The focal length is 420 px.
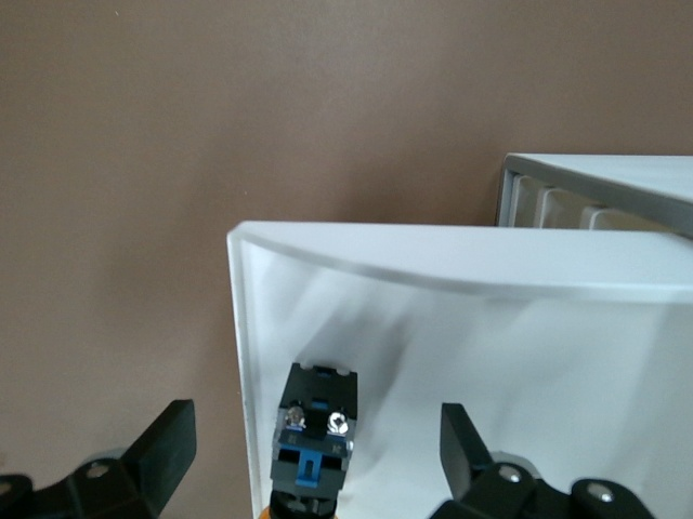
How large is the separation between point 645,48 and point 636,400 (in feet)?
0.95

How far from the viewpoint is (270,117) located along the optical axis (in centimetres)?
35.0

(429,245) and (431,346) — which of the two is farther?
(431,346)

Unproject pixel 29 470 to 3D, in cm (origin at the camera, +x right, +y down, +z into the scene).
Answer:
(-37.9, 25.0, 49.4)

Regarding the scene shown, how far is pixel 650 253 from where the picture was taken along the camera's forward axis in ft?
0.49

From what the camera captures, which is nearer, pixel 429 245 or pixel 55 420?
pixel 429 245

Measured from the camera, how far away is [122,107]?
1.147 ft

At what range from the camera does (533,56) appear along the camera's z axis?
329 mm

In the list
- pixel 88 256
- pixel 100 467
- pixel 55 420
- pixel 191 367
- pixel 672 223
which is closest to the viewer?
pixel 100 467

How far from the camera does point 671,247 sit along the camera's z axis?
15.3cm

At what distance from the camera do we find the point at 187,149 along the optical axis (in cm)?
36.1

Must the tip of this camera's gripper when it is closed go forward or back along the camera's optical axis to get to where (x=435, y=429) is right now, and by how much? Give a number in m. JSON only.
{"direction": "forward", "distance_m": 0.037}

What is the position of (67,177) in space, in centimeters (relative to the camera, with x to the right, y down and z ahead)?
(-25.2, -7.5, 37.1)

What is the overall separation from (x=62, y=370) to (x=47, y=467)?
146mm

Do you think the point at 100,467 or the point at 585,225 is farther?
the point at 585,225

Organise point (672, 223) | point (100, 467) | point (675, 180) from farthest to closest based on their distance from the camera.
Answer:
point (675, 180) → point (672, 223) → point (100, 467)

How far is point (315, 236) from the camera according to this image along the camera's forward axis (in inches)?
6.51

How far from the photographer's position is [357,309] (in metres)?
0.18

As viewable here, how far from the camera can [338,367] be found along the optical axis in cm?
19.3

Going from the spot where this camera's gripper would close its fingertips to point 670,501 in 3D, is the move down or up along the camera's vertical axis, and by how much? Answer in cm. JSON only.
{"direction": "down", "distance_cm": 5.6}

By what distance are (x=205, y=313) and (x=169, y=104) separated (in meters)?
0.20

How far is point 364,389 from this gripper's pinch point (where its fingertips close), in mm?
37

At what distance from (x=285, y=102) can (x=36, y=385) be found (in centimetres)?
40.7

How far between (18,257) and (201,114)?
0.768 feet

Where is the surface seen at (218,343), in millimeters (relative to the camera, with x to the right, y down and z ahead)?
(-134, 84, 427)

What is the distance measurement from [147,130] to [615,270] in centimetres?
35.8

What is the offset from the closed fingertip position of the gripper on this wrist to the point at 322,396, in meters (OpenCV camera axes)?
(-0.001, -0.002, 0.013)
